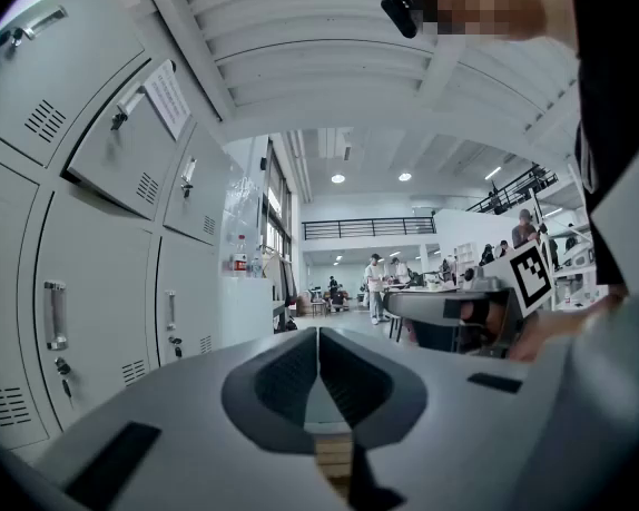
- pixel [308, 216] minus pixel [229, 143] depth: 5.0 m
- range to pixel [381, 120]: 1.3 m
- more distant: pixel [389, 200] or pixel [247, 244]: pixel [389, 200]
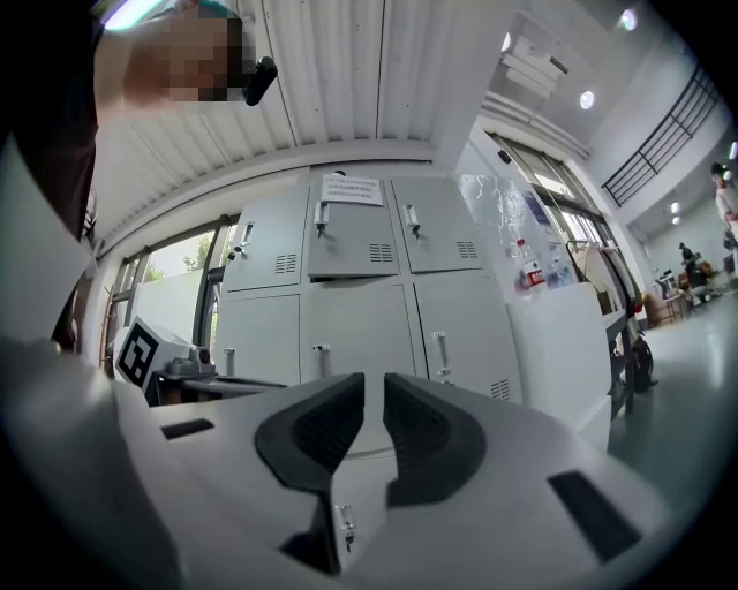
- pixel [411, 156] minus pixel [522, 370] depth: 0.9 m
- range to pixel [355, 277]: 0.5 m
- more distant: pixel [257, 182] or pixel [431, 231]: pixel [257, 182]
